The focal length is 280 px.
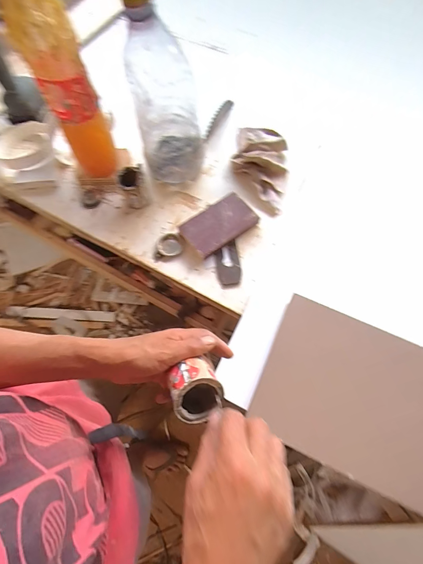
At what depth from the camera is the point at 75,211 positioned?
0.552 meters

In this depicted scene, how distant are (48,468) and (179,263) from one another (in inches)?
13.47

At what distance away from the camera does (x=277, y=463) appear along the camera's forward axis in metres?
0.228

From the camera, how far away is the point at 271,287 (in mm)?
486

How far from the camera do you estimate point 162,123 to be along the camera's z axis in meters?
0.533

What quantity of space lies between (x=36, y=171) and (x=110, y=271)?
0.911 ft

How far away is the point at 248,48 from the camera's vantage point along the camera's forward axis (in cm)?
117.7

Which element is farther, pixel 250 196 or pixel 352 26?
pixel 352 26

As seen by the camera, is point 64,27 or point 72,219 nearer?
point 64,27

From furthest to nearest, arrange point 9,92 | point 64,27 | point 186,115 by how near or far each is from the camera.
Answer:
point 9,92 → point 186,115 → point 64,27

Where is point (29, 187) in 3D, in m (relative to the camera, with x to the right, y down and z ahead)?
(-0.367, -0.192, 0.564)

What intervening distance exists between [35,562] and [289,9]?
64.14 inches

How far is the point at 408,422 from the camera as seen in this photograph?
1.465ft

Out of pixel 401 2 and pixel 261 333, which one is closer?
pixel 261 333

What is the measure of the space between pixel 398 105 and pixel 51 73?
140.7 cm

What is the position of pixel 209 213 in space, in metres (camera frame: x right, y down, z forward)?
(-0.005, -0.128, 0.521)

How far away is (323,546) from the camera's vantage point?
944mm

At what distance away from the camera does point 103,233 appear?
0.536 m

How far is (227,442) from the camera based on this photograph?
0.714 ft

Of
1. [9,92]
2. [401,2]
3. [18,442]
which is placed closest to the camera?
[18,442]

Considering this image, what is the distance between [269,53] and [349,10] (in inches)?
12.67

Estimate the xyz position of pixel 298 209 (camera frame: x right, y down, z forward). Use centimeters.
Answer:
(17.3, -14.5, 55.5)

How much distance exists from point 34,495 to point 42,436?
62 mm
